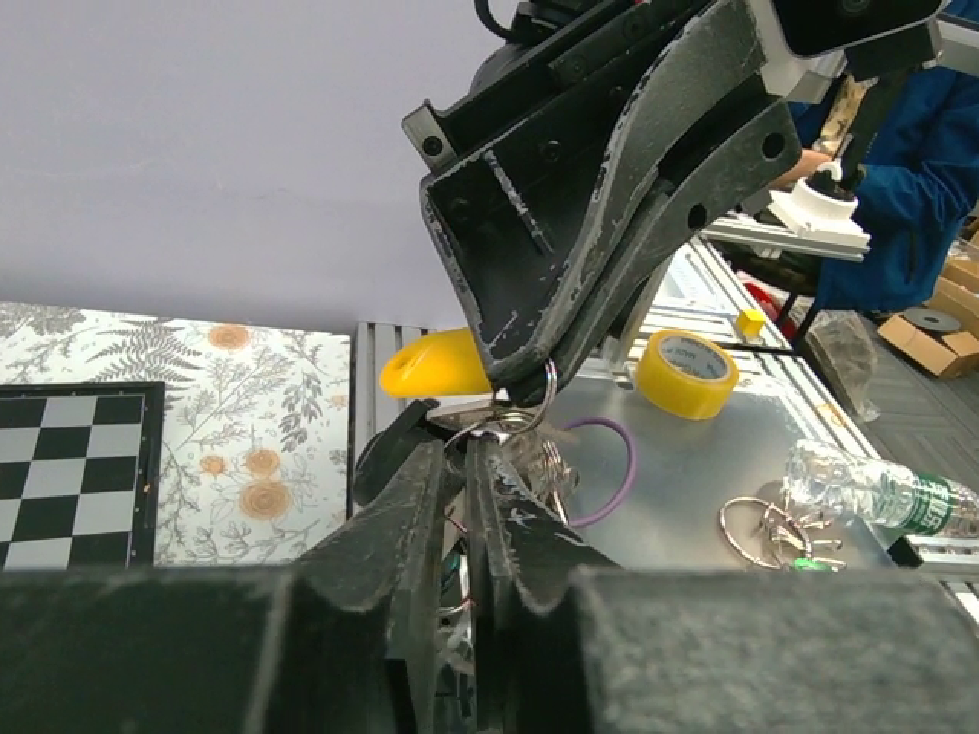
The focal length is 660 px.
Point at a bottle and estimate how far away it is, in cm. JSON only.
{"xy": [837, 482], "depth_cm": 63.2}
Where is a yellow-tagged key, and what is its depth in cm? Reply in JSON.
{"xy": [432, 367], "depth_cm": 15.8}
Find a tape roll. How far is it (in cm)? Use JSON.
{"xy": [689, 373], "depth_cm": 73.2}
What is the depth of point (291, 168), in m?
0.621
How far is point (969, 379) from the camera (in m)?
2.749
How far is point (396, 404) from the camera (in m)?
0.638
